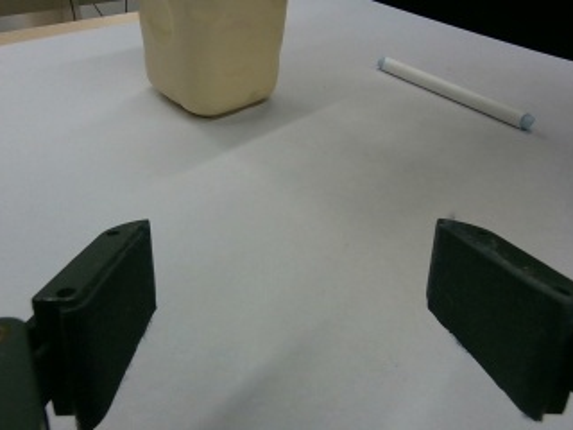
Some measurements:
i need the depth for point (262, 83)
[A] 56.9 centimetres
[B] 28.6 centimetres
[B]

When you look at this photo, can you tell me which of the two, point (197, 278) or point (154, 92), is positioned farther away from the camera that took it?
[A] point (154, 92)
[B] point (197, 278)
[A]

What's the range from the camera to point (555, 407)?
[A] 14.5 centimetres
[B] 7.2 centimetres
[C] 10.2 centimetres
[B]

